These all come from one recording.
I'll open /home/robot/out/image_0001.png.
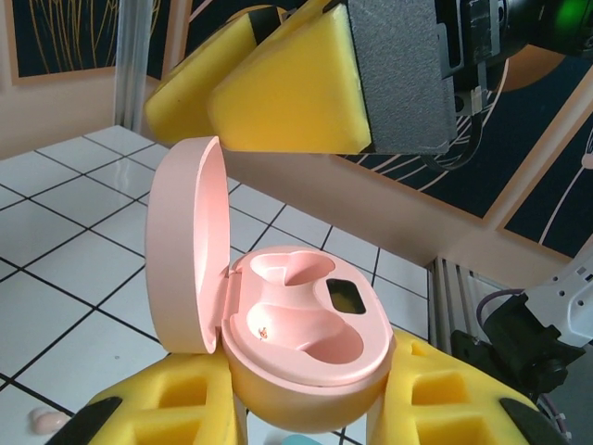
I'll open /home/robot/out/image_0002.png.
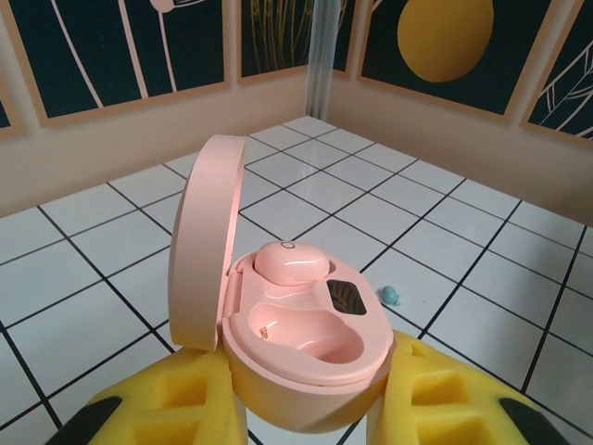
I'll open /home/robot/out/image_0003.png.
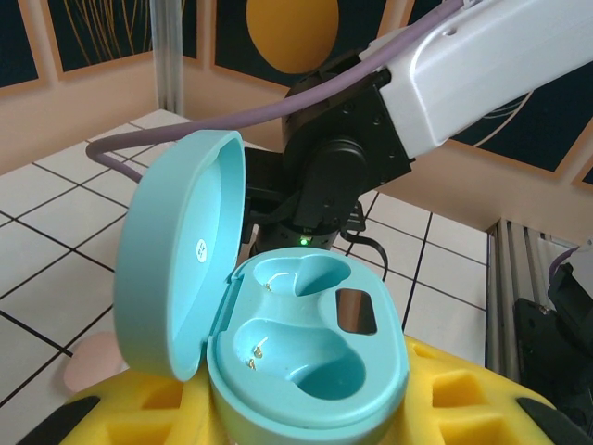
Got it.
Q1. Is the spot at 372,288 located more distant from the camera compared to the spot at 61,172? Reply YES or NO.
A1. NO.

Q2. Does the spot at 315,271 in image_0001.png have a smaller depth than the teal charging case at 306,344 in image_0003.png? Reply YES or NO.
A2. NO.

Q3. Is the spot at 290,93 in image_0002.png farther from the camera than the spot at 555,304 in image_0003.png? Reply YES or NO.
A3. YES.

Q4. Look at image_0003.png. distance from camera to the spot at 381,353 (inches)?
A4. 2.8 inches.

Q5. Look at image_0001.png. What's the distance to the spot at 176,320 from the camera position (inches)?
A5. 2.7 inches.

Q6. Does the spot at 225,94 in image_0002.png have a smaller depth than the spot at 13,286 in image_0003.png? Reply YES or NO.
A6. NO.

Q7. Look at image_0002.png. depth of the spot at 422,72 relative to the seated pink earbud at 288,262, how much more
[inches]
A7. 24.9 inches.

